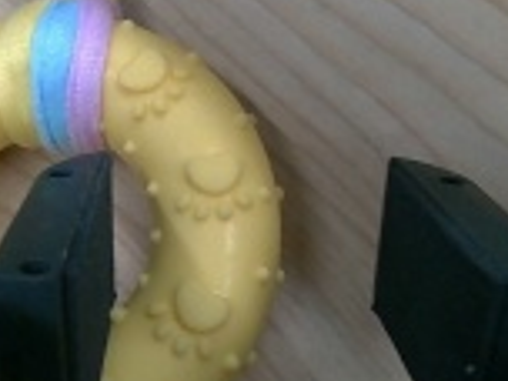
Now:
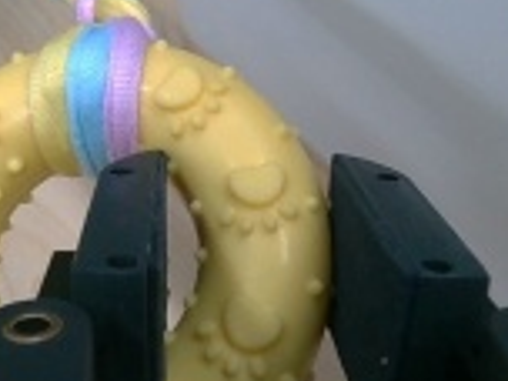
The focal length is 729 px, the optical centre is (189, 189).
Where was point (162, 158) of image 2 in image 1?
moved
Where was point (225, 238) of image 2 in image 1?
moved
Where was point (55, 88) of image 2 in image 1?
moved
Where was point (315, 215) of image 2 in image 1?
moved
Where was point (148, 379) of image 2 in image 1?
on the gripper
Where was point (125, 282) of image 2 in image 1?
on the gripper
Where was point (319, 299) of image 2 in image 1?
on the gripper
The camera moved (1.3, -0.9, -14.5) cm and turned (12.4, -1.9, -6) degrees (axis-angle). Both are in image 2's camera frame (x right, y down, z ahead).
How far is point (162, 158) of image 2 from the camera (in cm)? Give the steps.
In image 1: it moved, so can't triangulate
Depth by eye: about 10.2 cm
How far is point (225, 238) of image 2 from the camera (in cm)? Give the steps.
In image 1: it moved, so can't triangulate
Depth by eye: about 9.8 cm
